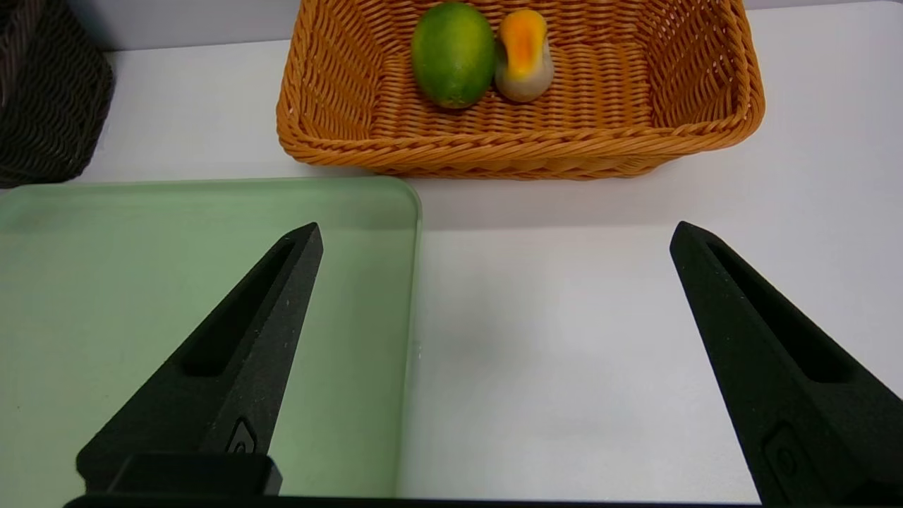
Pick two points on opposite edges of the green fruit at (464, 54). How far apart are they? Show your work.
Actual size ≈ 6.1 cm
Edge pixels: (412, 56), (494, 54)
Size in the image = sqrt((494 - 412)^2 + (56 - 54)^2) = 82 px
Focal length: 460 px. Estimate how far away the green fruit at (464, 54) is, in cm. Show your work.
Distance from the camera = focal length * actual size / size in the image = 460 * 6.1 / 82 = 34.2 cm
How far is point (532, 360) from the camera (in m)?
0.312
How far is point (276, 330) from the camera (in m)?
0.095
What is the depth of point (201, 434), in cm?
6.7
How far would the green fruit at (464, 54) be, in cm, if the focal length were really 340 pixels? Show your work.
Distance from the camera = focal length * actual size / size in the image = 340 * 6.1 / 82 = 25.3 cm
